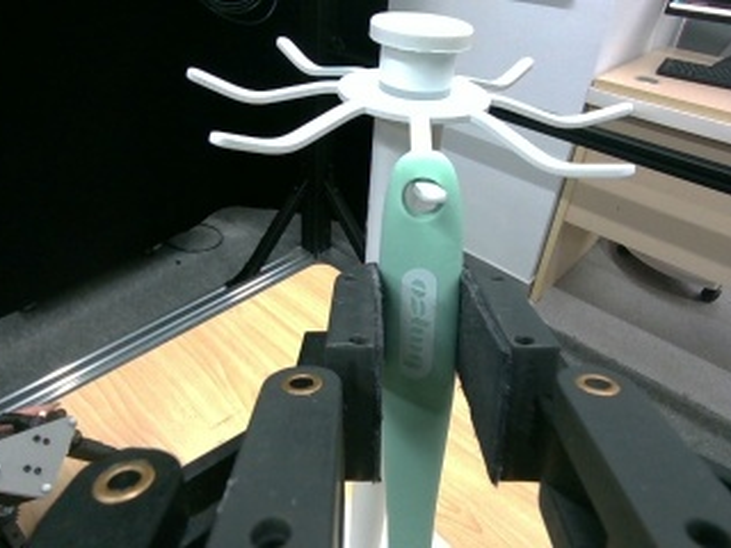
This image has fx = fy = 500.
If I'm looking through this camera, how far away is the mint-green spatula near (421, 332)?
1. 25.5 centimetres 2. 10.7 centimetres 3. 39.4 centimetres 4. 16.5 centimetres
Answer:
2
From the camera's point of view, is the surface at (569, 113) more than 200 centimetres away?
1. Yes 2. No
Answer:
2
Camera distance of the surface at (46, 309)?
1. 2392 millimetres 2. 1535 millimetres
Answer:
2
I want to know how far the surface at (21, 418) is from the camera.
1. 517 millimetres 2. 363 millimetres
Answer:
2
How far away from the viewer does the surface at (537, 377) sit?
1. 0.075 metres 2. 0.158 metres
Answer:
1
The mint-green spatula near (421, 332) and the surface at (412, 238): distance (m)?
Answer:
0.022 metres
